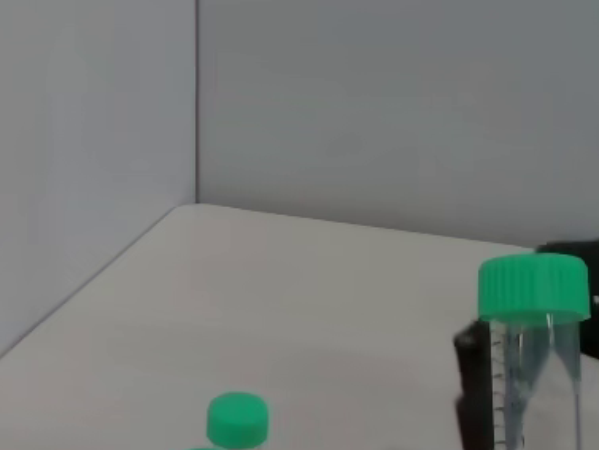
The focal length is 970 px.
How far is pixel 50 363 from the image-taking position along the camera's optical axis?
559 mm

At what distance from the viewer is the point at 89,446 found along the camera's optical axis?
486mm

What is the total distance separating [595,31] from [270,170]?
0.268 meters

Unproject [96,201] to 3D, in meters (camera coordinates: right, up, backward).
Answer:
(-0.135, 0.016, -0.644)

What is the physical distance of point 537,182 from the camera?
2.457 feet

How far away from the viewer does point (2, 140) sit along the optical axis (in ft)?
1.722

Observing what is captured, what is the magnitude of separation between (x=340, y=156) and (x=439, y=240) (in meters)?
0.104

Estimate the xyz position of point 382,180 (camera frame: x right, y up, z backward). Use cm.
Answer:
(6.6, 3.6, -77.5)

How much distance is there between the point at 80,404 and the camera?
52.0 centimetres

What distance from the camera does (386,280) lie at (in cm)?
69.9

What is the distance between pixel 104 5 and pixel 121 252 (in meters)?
0.180

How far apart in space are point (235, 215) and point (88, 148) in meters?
0.199

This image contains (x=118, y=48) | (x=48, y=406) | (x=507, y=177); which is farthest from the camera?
(x=507, y=177)

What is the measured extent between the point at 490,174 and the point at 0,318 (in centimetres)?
38.8

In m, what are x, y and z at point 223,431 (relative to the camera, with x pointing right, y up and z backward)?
(-0.025, -0.068, -0.317)

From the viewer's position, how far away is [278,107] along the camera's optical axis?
0.771 m

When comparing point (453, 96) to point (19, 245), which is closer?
point (19, 245)

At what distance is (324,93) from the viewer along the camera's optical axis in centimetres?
75.9

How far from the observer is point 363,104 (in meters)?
0.755

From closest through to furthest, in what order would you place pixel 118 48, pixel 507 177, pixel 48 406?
pixel 48 406, pixel 118 48, pixel 507 177

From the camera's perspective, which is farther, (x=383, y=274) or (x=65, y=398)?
(x=383, y=274)

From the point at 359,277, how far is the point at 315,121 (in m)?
0.141

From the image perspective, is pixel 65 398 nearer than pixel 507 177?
Yes
